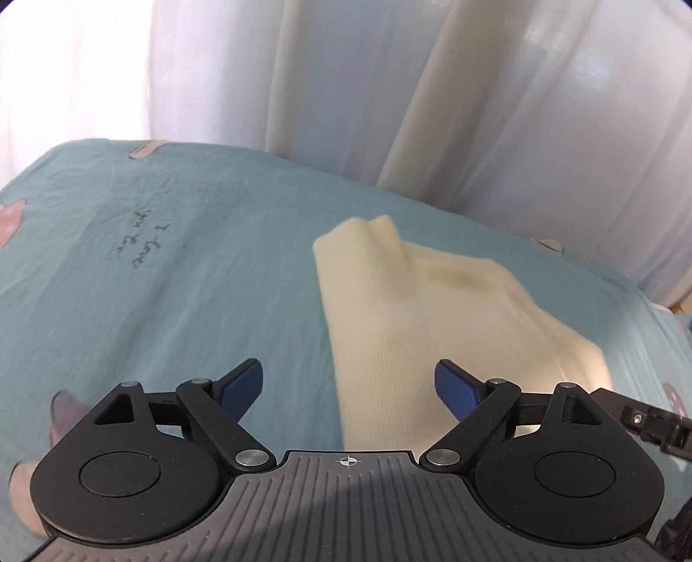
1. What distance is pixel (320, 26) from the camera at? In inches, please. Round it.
I'd say 12 in.
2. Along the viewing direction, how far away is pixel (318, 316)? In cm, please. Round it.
Somewhere near 24 cm.
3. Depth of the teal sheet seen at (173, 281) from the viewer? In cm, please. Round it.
Depth: 24 cm.
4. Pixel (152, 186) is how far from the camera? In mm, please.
Roughly 313 mm.
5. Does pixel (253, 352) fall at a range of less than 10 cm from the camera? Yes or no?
No.
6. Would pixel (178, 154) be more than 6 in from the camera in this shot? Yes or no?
Yes.
